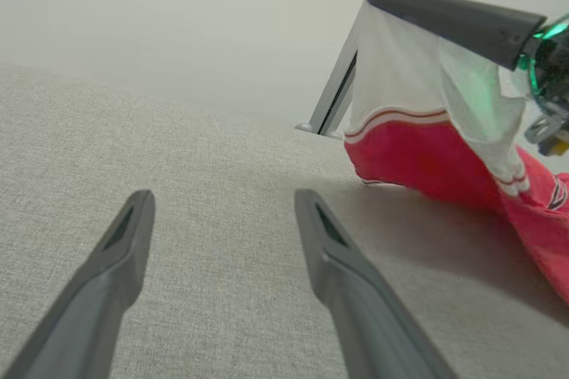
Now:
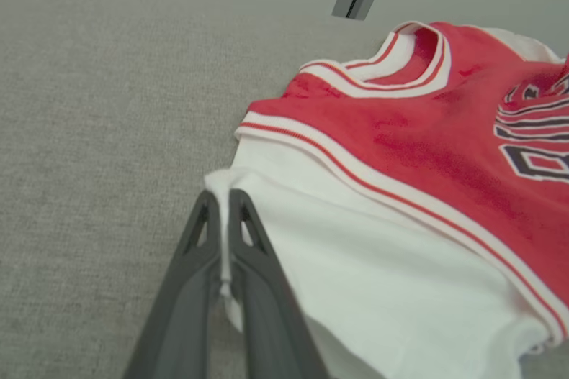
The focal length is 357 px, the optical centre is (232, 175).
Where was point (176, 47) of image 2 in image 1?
[187, 151]
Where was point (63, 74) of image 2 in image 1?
[106, 165]
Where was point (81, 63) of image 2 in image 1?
[119, 158]
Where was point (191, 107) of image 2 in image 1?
[196, 197]
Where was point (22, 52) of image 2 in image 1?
[76, 145]
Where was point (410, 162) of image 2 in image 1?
hidden
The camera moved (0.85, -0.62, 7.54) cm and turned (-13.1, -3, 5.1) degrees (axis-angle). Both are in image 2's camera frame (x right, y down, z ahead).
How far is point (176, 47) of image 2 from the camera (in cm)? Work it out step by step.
Same point in image 1: (187, 151)
Lens distortion: small
Without the rotation = (187, 151) rotated by (13.1, 3, -5.1) degrees = (199, 70)
Parallax in x = 199 - 176 = 23 px
Pixels from centre = 199 - 232 = -33 px
Depth = (focal length · move right - pixels from centre · move ahead) / parallax = (357 · 0.85 - (-33) · 7.54) / 23 = (303.45 - (-248.82)) / 23 = 552.27 / 23 = 24.0 cm
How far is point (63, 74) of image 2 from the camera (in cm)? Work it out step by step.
Same point in image 1: (106, 165)
Lens distortion: small
Without the rotation = (106, 165) rotated by (13.1, 3, -5.1) degrees = (119, 93)
Parallax in x = 119 - 63 = 56 px
Pixels from centre = 119 - 232 = -113 px
Depth = (focal length · move right - pixels from centre · move ahead) / parallax = (357 · 0.85 - (-113) · 7.54) / 56 = (303.45 - (-852.02)) / 56 = 1155.47 / 56 = 20.6 cm
